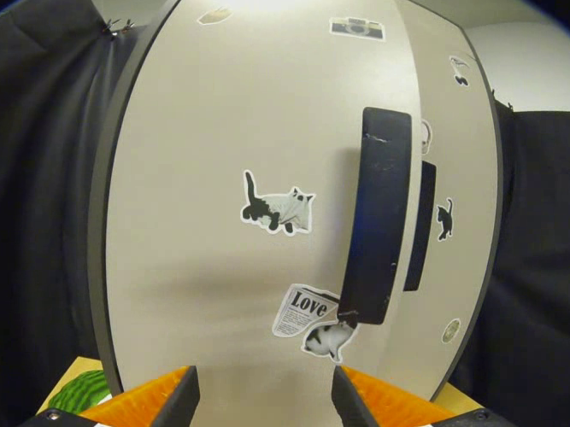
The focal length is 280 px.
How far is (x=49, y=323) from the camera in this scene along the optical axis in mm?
421

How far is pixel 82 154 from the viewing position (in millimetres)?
571

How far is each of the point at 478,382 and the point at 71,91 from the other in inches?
75.97

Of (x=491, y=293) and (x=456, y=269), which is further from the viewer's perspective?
(x=491, y=293)

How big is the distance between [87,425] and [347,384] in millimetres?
123

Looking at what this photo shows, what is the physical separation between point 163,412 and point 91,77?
83.6 cm

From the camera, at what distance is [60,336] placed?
0.455 metres

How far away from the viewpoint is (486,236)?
1.310ft

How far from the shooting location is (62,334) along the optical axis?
0.467 m

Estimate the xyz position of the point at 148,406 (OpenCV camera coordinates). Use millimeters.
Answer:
(-60, 93, 79)

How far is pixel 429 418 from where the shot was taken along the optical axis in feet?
0.217

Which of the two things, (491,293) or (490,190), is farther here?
(491,293)

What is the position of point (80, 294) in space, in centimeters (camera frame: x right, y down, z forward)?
(-56.0, 22.9, 56.2)

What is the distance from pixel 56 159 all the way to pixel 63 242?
9.60 inches

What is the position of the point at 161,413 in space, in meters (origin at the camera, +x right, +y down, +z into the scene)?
(-0.050, 0.091, 0.074)

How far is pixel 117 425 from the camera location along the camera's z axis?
56 mm

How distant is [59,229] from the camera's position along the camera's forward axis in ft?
1.651

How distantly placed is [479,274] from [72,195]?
94.1cm

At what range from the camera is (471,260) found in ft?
1.258

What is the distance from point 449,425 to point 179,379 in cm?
13.4
